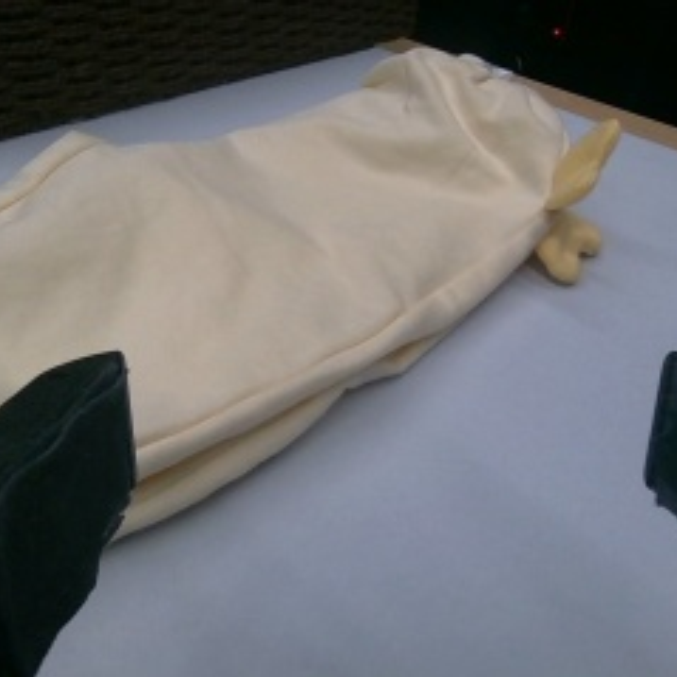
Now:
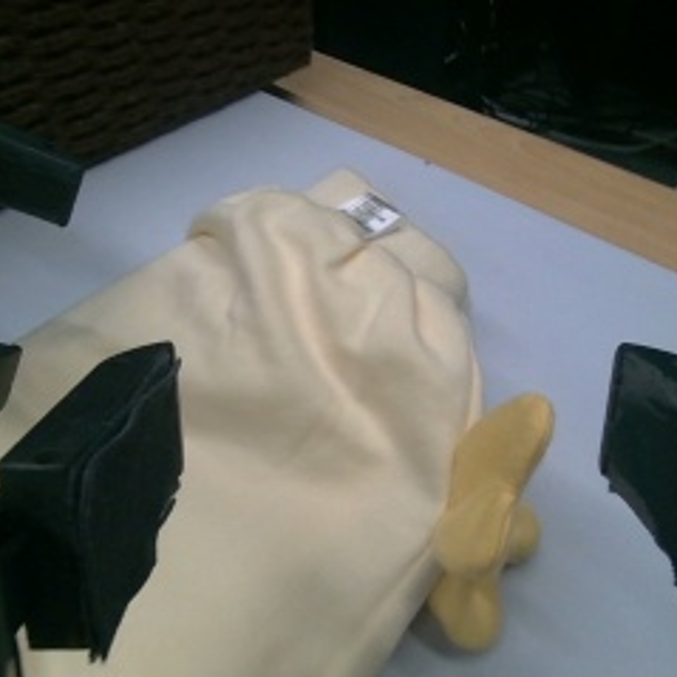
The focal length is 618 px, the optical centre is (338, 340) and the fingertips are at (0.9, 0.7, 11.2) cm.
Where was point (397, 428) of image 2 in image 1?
[516, 163]
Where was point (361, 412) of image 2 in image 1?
[492, 157]
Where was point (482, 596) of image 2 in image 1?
[571, 254]
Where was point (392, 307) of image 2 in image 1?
[513, 99]
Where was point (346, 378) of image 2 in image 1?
[483, 138]
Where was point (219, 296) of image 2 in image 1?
[395, 103]
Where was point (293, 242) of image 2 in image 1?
[446, 72]
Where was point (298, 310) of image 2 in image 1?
[451, 104]
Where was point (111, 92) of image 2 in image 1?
[286, 19]
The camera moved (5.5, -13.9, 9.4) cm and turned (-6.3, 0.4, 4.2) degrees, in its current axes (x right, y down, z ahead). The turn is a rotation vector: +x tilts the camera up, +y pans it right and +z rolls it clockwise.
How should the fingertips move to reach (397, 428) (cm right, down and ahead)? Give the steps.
Same point in image 1: (516, 163)
Lens distortion: small
Without the rotation = (516, 163) rotated by (6.3, -0.4, -4.2) degrees = (502, 74)
Shift in y = 74 - 428 = -354 px
Pixels from centre = 74 - 340 = -266 px
Depth = (focal length * move down - pixels from centre * move ahead) / shift = (618 * (-13.9) - (-266) * 9.4) / (-354) = (-8590.2 - (-2500.4)) / (-354) = -6089.8 / (-354) = 17.2 cm
Right of the camera = (x - centre x) * depth / focal length = (397 - 338) * 17.2 / 618 = 1.6 cm
Down from the camera = (y - centre y) * depth / focal length = (428 - 340) * 17.2 / 618 = 2.4 cm
Offset = (right, down, depth) - fingertips = (1.6, 2.4, 17.2) - (0.9, 0.7, 11.2) = (0.7, 1.7, 6.0) cm
Between the fingers? no
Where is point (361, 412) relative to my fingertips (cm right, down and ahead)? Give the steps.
Same point in image 1: (492, 157)
Lens distortion: small
Without the rotation = (492, 157) rotated by (6.3, -0.4, -4.2) degrees = (477, 69)
Shift in y = 69 - 412 = -343 px
Pixels from centre = 69 - 340 = -271 px
Depth = (focal length * move down - pixels from centre * move ahead) / shift = (618 * (-13.9) - (-271) * 9.4) / (-343) = (-8590.2 - (-2547.4)) / (-343) = -6042.8 / (-343) = 17.6 cm
Right of the camera = (x - centre x) * depth / focal length = (361 - 338) * 17.6 / 618 = 0.7 cm
Down from the camera = (y - centre y) * depth / focal length = (412 - 340) * 17.6 / 618 = 2.1 cm
Offset = (right, down, depth) - fingertips = (0.7, 2.1, 17.6) - (0.9, 0.7, 11.2) = (-0.2, 1.4, 6.4) cm
Between the fingers? no
